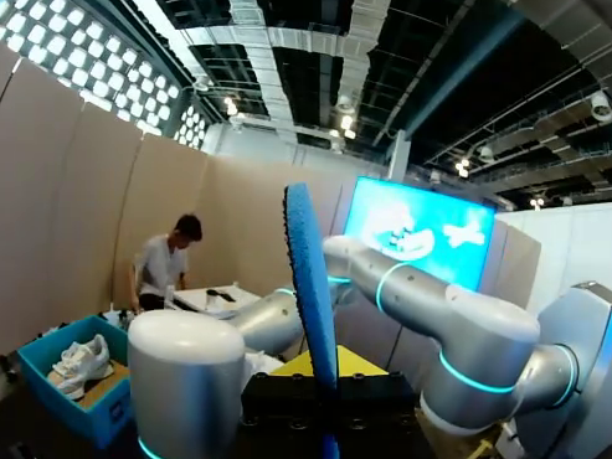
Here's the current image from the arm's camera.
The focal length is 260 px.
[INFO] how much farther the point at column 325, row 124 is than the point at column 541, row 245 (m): 4.57
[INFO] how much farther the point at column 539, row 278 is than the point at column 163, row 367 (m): 1.85
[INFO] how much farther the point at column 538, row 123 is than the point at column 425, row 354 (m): 0.90
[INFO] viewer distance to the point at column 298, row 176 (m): 2.34
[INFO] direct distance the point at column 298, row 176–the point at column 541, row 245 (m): 2.76
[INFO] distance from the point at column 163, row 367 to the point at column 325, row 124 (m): 7.13
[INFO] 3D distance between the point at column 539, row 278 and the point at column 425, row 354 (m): 1.60
